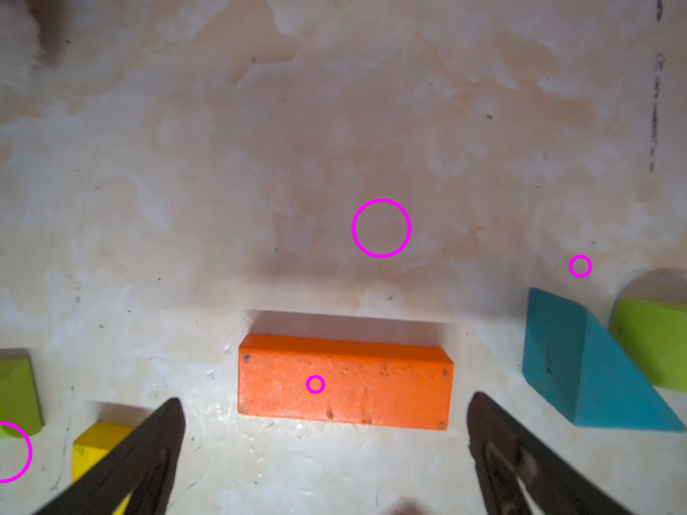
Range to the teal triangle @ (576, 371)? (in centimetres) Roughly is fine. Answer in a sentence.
From the lens, the teal triangle @ (576, 371) is about 12 centimetres away.
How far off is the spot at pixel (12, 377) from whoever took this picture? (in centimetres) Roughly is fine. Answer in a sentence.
The image puts the spot at pixel (12, 377) at a depth of 12 centimetres.
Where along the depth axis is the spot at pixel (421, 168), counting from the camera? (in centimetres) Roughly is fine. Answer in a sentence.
The z-distance from the camera to the spot at pixel (421, 168) is 13 centimetres.
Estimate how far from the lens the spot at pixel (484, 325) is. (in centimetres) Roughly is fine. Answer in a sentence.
The range from the camera to the spot at pixel (484, 325) is 14 centimetres.
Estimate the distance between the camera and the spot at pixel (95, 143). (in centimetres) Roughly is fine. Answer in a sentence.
The image puts the spot at pixel (95, 143) at a depth of 12 centimetres.
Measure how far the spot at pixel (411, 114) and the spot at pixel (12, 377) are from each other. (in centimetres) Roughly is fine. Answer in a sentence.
The spot at pixel (12, 377) lies at a distance from the spot at pixel (411, 114) of about 21 centimetres.
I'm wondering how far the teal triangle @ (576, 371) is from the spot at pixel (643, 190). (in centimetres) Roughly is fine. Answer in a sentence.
The spot at pixel (643, 190) and the teal triangle @ (576, 371) sit about 8 centimetres from each other.
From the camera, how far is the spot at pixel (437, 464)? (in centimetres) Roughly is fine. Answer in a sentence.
The spot at pixel (437, 464) appears at a camera distance of 15 centimetres.
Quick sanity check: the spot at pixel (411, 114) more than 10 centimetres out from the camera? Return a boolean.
True
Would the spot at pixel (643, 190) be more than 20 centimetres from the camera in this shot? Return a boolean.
False
